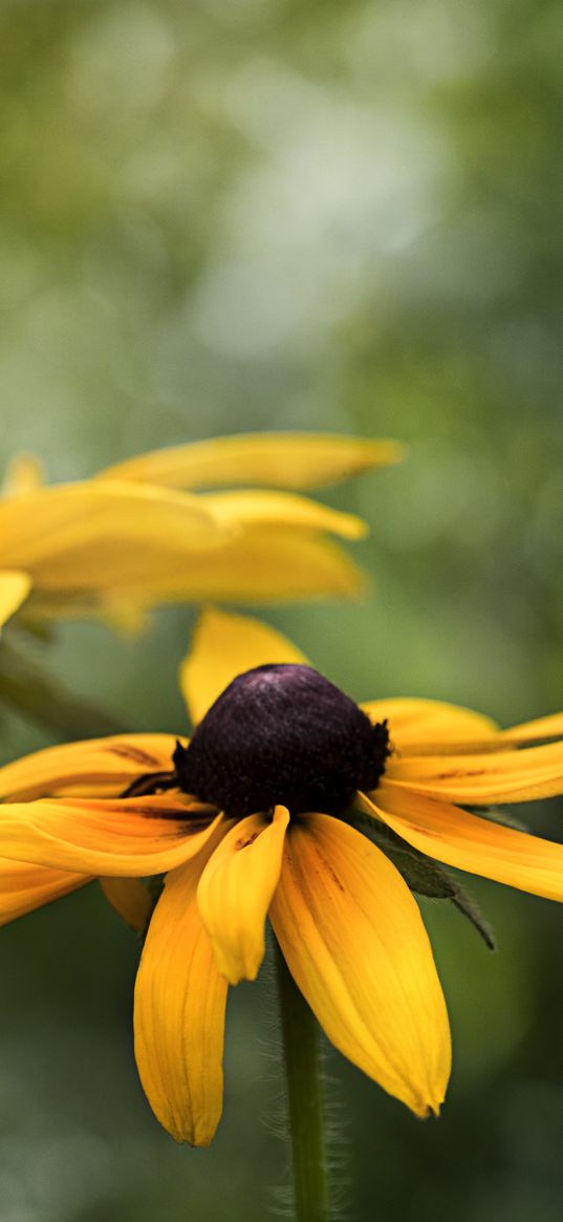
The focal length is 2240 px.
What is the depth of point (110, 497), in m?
0.210
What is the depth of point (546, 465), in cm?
30.5
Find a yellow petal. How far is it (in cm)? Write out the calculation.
Pixel: (220, 575)
Endpoints: (31, 597), (349, 560)
Span in the image = √((349 - 31)² + (597 - 560)²) = 320 px
Actual span ≈ 3.3 cm
Distance from the camera = focal length × actual span / span in the image = 2240 × 3.3 / 320 = 23.1 cm
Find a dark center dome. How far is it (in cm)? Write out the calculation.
Pixel: (281, 746)
Endpoints: (173, 755), (386, 735)
Span in the image = √((386 - 173)² + (755 - 735)²) = 214 px
Actual span ≈ 1.7 cm
Distance from the camera = focal length × actual span / span in the image = 2240 × 1.7 / 214 = 17.8 cm
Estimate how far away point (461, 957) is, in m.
0.280
